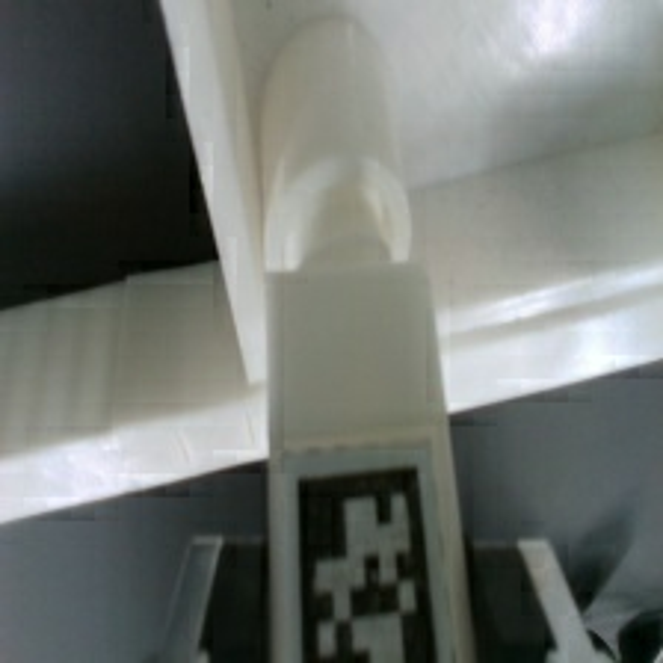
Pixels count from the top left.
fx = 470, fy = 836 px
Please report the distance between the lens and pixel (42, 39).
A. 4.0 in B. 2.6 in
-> A
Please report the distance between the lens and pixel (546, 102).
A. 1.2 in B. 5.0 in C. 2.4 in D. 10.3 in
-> B
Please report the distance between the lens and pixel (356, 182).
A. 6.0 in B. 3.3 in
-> B
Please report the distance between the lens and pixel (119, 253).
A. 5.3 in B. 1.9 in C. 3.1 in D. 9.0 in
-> A
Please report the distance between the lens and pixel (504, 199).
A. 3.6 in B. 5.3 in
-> B
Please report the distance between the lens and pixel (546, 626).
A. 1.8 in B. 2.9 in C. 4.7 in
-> B
